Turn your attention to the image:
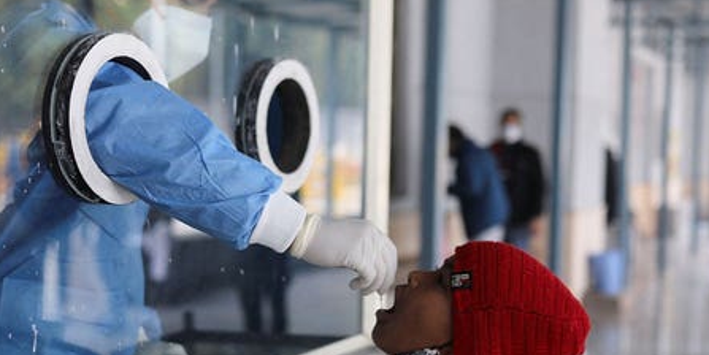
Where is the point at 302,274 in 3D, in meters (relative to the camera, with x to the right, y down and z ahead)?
(-0.13, 0.24, 2.29)

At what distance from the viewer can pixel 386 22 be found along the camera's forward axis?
249 centimetres

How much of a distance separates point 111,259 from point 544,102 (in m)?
7.17

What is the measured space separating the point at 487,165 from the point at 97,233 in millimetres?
4922

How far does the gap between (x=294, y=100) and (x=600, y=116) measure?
7.38m

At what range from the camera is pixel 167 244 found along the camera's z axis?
6.03 feet

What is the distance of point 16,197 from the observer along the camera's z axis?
1.52 meters

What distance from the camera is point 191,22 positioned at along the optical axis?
1858 mm

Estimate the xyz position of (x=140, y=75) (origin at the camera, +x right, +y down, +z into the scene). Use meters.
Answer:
(-0.38, -0.18, 1.67)

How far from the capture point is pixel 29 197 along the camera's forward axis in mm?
1537

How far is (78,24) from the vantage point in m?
1.58

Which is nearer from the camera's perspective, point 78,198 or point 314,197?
point 78,198

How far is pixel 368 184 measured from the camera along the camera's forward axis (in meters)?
2.45

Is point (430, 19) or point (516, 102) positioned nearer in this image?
point (430, 19)

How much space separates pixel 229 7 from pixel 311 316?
78cm

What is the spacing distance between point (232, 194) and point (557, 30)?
6.09m

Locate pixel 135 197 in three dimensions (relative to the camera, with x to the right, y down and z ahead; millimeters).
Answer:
(-363, 33, 1579)

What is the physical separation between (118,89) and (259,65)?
0.66 meters

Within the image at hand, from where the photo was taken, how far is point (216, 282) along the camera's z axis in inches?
78.4

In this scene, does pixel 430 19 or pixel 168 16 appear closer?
pixel 168 16

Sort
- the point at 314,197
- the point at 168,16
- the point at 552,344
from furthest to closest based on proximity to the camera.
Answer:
1. the point at 314,197
2. the point at 168,16
3. the point at 552,344

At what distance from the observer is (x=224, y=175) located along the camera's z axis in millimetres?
1366

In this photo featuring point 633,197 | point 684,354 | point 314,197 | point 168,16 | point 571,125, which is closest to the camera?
point 168,16
